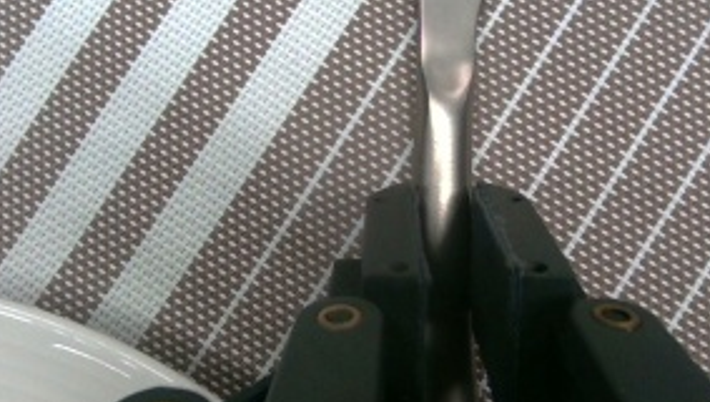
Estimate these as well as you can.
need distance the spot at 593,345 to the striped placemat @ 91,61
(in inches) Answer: about 4.3 in
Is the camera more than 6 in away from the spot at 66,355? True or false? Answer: false
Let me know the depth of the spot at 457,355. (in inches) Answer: about 3.5 in
